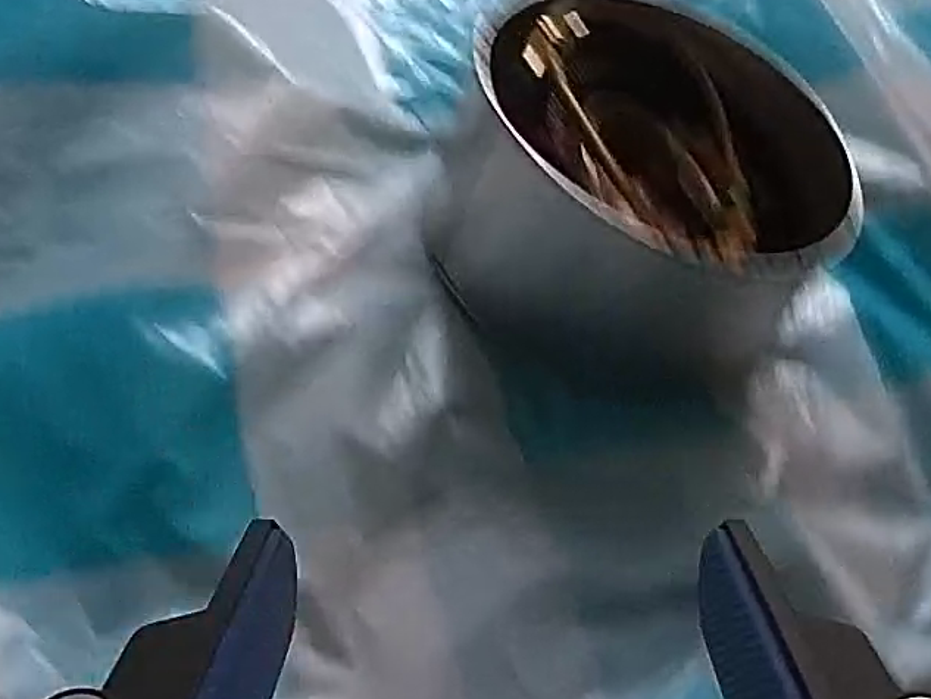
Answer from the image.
Please check if the shiny metal cup @ (571,297)'s width goes beyond 16 cm.
=> No
What distance is there between the shiny metal cup @ (571,297) and the blue-and-white checked plastic sheet @ (84,415), in centimetres? No need to be exact.
=> The segment joining the shiny metal cup @ (571,297) and the blue-and-white checked plastic sheet @ (84,415) has a length of 10 cm.
